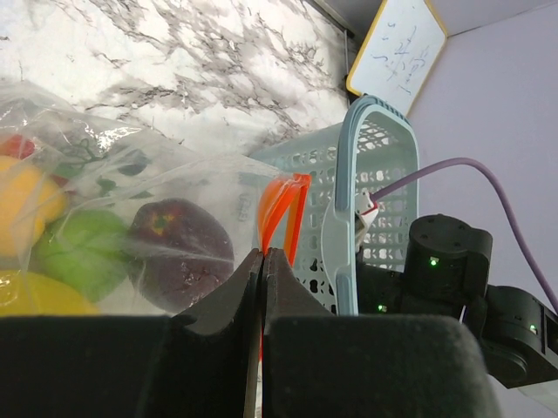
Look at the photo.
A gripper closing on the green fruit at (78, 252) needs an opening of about 6.0 cm.
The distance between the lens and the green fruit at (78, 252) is 23.9 cm.
